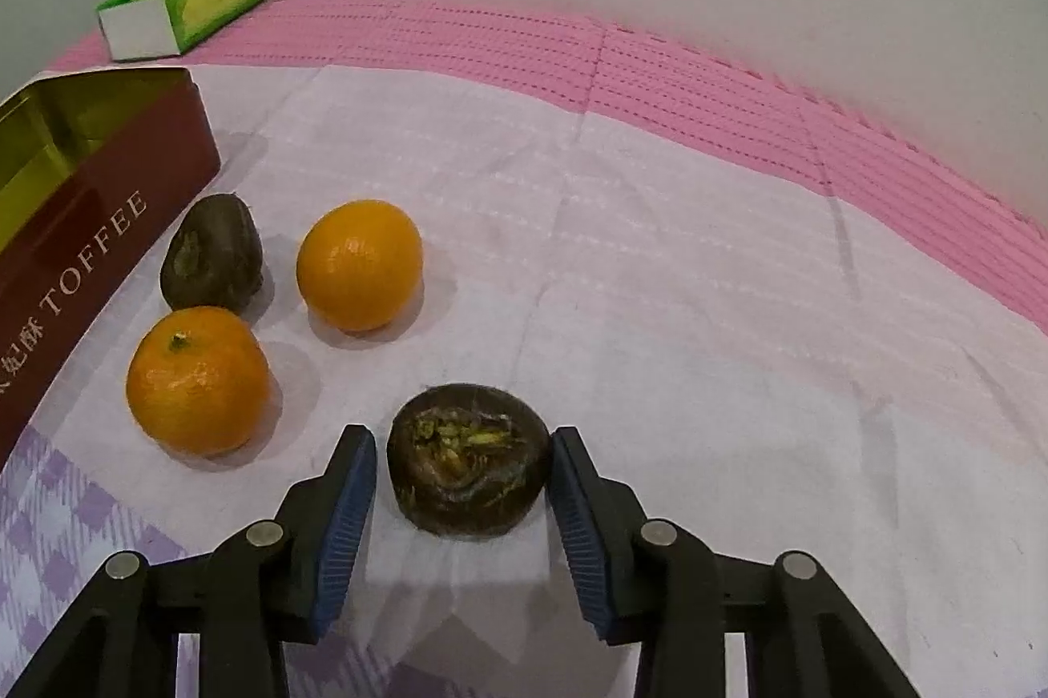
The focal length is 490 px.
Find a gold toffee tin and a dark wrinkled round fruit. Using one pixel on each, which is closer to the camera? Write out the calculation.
Gold toffee tin: pixel (63, 258), depth ≈ 12.9 cm
Dark wrinkled round fruit: pixel (469, 457), depth ≈ 10.3 cm
Comparison: 10.3 < 12.9
Closer to the camera: dark wrinkled round fruit
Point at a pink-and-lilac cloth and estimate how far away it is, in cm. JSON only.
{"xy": [704, 291], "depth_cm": 16.1}
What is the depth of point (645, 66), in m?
0.273
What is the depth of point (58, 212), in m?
0.122
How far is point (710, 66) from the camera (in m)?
0.283
